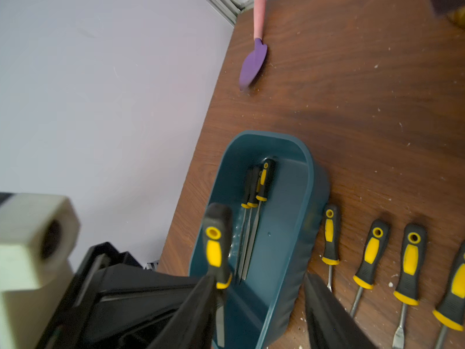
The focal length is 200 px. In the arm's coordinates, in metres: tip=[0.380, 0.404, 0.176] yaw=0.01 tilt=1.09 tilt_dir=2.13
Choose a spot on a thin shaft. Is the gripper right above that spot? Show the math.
Thin shaft: pixel (360, 290)
Where the gripper would land: (361, 277)
Gap right in the image ≈ -0.005 m
Gap up in the image ≈ -0.011 m
Image right, in the arm's axes = (cos(yaw), sin(yaw)) = (cos(0.01), sin(0.01)) = (1.000, 0.010)
Image up, in the arm's axes = (-sin(yaw), cos(yaw)) = (-0.010, 1.000)
Move = gap right × image right + gap up × image up = -0.005 × (1.000, 0.010) + (-0.011) × (-0.010, 1.000) = (-0.005, -0.011) m
New position = tip + move = (0.380, 0.404) + (-0.005, -0.011) = (0.375, 0.393) m
Length of the move = √((-0.005)² + (-0.011)²) = 0.012 m
Lined up (within 0.02 m)? 0.012 < 0.02, so yes
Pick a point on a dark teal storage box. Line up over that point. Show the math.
Dark teal storage box: pixel (259, 306)
Where the gripper would land: (361, 277)
Gap right in the image ≈ -0.141 m
Gap up in the image ≈ -0.040 m
Image right, in the arm's axes = (cos(yaw), sin(yaw)) = (cos(0.01), sin(0.01)) = (1.000, 0.010)
Image up, in the arm's axes = (-sin(yaw), cos(yaw)) = (-0.010, 1.000)
Move = gap right × image right + gap up × image up = -0.141 × (1.000, 0.010) + (-0.040) × (-0.010, 1.000) = (-0.141, -0.041) m
New position = tip + move = (0.380, 0.404) + (-0.141, -0.041) = (0.239, 0.363) m
Length of the move = √((-0.141)² + (-0.041)²) = 0.147 m
Lined up to begin with (within 0.02 m)? 0.147 ≥ 0.02, so no
